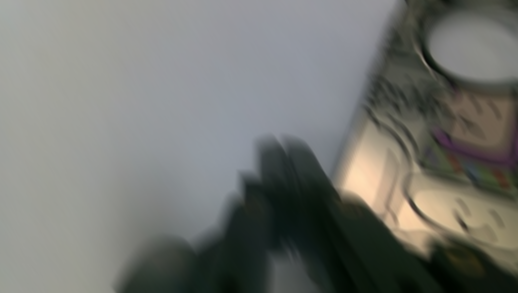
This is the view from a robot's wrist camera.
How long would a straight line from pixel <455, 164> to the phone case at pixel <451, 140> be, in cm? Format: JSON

{"value_cm": 1.0}

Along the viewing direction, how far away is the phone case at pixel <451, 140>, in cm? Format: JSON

{"value_cm": 11.1}

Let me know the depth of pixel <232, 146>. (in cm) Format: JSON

{"value_cm": 14.0}

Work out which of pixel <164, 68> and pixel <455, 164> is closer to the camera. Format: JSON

{"value": "pixel <455, 164>"}

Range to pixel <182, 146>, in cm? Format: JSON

{"value_cm": 14.6}

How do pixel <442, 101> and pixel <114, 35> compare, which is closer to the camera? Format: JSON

{"value": "pixel <442, 101>"}

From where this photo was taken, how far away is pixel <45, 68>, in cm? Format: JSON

{"value_cm": 18.7}

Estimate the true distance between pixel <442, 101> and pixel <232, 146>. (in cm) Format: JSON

{"value_cm": 10.0}

